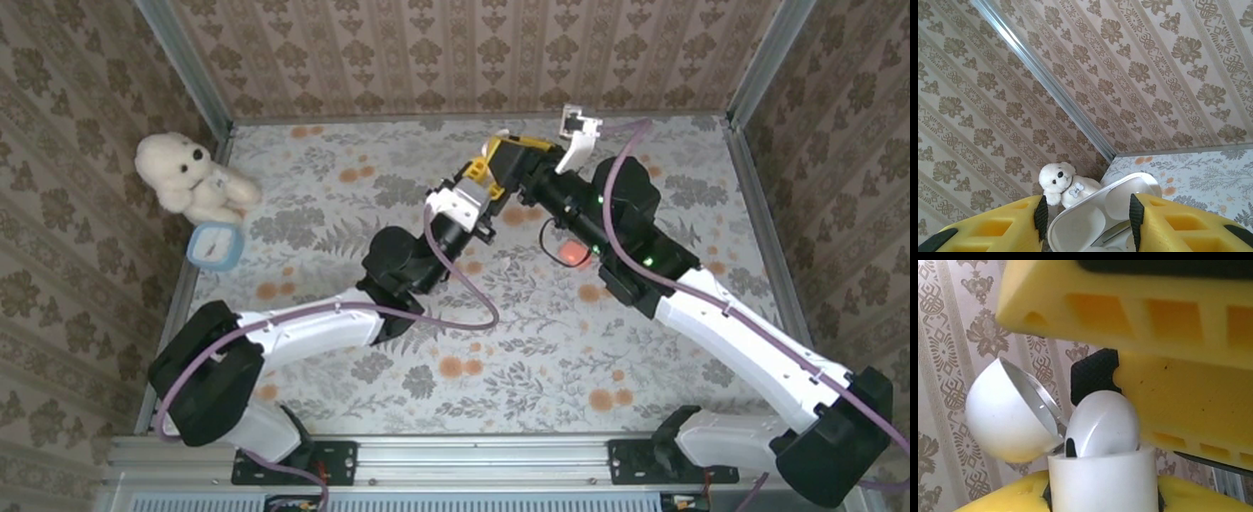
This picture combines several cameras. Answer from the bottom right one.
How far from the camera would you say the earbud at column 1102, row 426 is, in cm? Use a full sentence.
The camera sees the earbud at column 1102, row 426 at a depth of 7.4 cm.
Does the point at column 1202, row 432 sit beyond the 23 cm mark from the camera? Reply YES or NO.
NO
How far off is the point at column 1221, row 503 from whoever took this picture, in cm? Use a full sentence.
The depth of the point at column 1221, row 503 is 7.6 cm.
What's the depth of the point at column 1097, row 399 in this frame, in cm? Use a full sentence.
The camera sees the point at column 1097, row 399 at a depth of 7.7 cm.
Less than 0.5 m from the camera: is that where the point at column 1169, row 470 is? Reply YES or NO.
NO
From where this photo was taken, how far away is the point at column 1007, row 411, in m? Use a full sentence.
From the viewpoint of this photo, the point at column 1007, row 411 is 0.069 m away.
